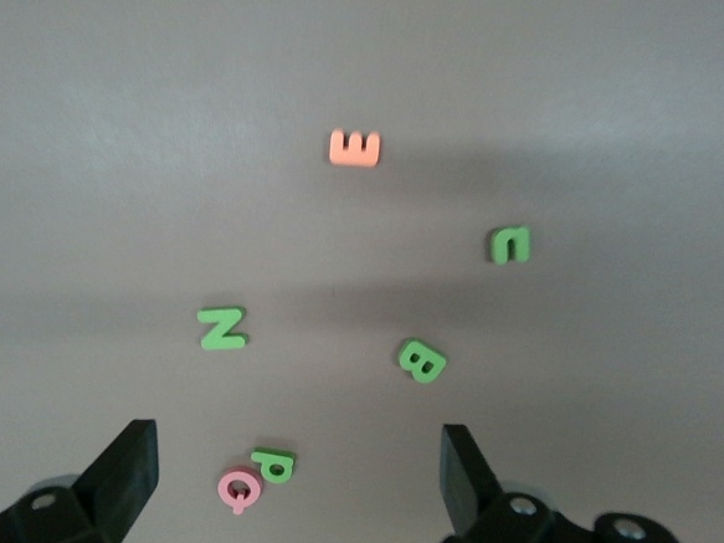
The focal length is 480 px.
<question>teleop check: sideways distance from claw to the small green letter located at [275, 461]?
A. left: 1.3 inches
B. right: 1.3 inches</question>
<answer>A.</answer>
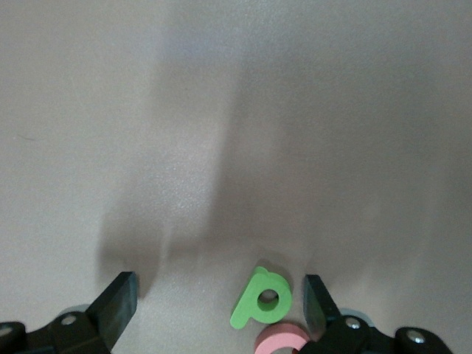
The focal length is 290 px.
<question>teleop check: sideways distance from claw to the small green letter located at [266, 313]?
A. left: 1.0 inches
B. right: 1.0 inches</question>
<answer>B.</answer>
